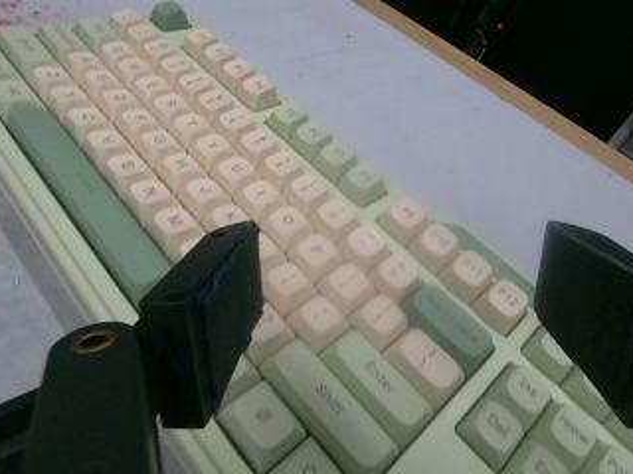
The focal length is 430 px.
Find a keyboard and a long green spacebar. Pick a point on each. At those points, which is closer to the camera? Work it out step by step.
Keyboard: pixel (149, 145), depth ≈ 19.2 cm
Long green spacebar: pixel (133, 261), depth ≈ 15.3 cm
Depths: 15.3 < 19.2
Answer: long green spacebar
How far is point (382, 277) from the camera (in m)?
0.17
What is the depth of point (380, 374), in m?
0.15
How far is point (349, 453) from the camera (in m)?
0.13
